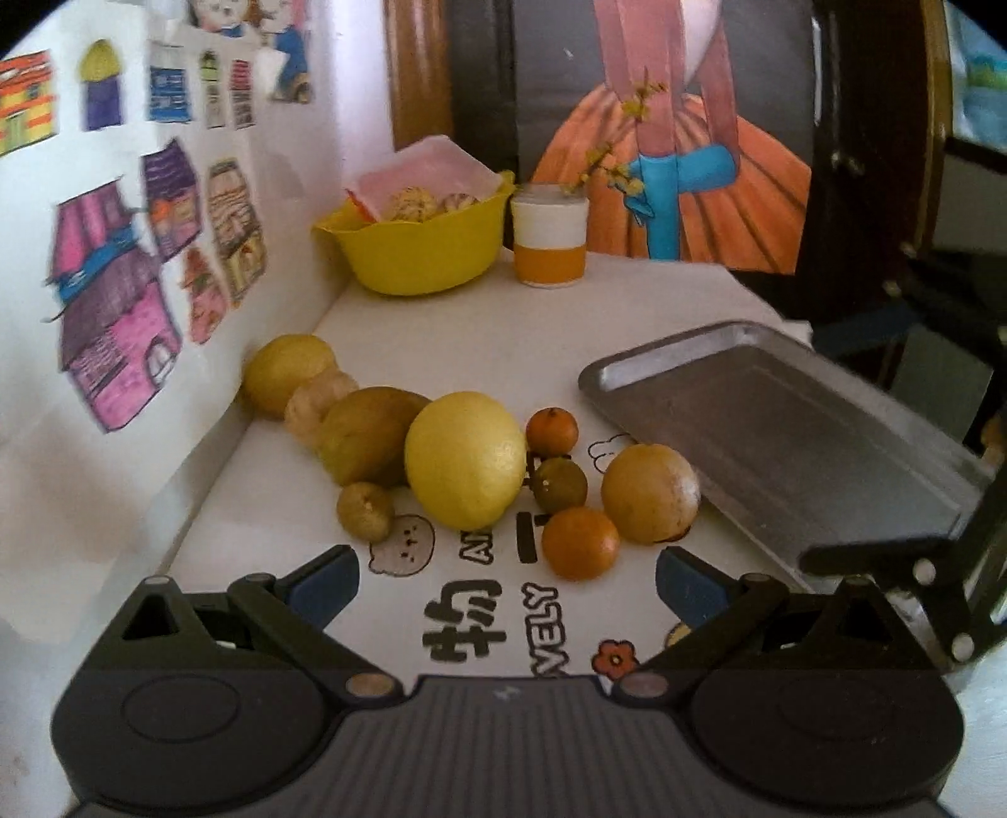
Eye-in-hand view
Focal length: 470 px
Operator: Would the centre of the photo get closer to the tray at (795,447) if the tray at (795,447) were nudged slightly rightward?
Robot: No
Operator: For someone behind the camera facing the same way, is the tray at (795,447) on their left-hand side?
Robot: No
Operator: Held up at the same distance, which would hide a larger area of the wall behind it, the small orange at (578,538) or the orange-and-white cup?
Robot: The orange-and-white cup
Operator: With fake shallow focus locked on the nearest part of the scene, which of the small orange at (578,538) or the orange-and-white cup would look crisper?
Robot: The small orange
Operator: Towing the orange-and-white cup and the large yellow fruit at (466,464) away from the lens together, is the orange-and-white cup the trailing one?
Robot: No
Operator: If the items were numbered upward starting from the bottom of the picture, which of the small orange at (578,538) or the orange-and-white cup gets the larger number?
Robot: The orange-and-white cup
